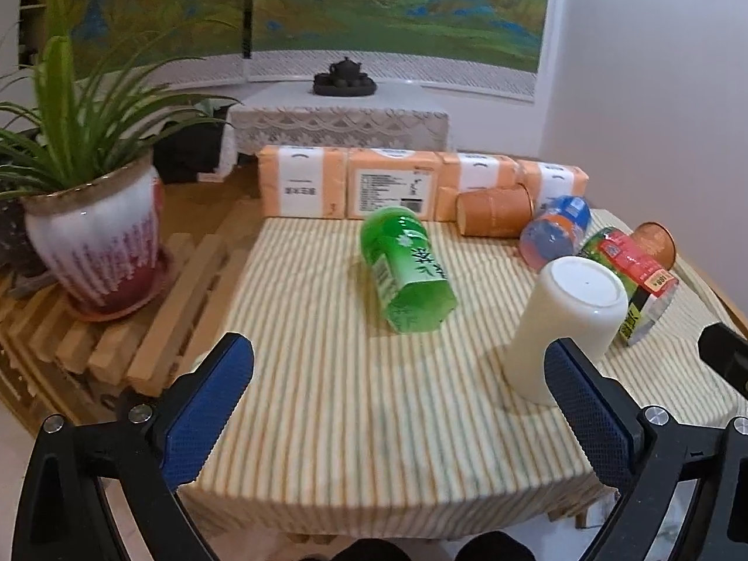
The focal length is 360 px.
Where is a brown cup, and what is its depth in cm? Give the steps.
Pixel: (493, 213)
Edge pixels: (456, 211), (533, 211)
Size in the image = 533 - 456 = 77 px
Real size: about 9.7 cm
Distance = focal length * real size / size in the image = 360 * 9.7 / 77 = 45.4 cm
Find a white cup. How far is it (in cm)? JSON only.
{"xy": [578, 301], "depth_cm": 20.6}
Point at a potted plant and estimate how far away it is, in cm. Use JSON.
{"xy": [96, 128], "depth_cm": 24.3}
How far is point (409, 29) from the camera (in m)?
1.57
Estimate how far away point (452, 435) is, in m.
0.22
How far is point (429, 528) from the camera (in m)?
0.19
